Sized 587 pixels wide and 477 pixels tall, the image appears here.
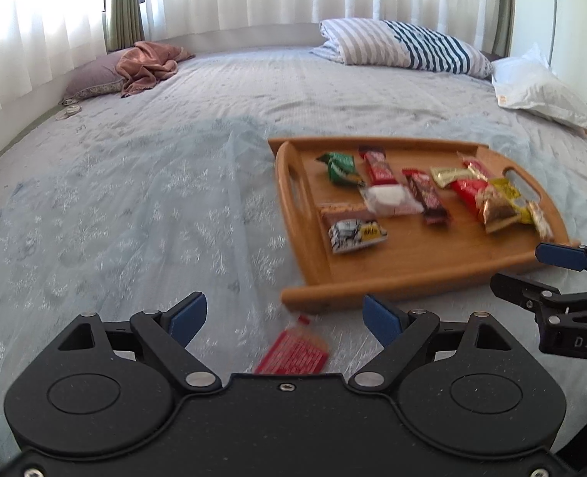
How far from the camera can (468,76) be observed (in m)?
1.007

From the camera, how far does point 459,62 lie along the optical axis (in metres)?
1.039

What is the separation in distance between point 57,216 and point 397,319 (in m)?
0.412

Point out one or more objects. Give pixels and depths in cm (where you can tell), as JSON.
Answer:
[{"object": "striped pillow", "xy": [404, 45], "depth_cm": 99.1}, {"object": "green packet", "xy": [340, 168], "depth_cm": 31.2}, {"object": "pale blue patterned sheet", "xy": [134, 214], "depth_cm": 29.4}, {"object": "mauve pillow", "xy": [97, 78], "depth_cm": 80.2}, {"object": "white pillow", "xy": [538, 87]}, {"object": "wooden tray", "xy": [369, 290]}]

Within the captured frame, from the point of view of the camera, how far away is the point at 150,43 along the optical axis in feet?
3.360

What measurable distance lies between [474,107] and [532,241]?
63.6 cm

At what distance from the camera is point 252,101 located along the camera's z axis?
1.914ft

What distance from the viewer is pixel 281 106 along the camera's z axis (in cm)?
54.2

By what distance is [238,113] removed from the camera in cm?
52.5

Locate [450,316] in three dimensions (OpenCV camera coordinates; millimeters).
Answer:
(129, 66, 207)

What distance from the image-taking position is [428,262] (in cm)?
24.7

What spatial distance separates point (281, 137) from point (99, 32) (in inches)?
53.82

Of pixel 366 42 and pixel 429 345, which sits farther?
pixel 366 42

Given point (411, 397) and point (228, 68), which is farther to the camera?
point (228, 68)

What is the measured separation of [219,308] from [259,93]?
59.2cm

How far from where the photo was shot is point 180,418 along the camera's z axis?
4.7 cm

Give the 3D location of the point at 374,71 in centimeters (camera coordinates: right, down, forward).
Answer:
(30.6, -61.2, 90.6)

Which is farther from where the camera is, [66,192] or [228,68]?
[228,68]
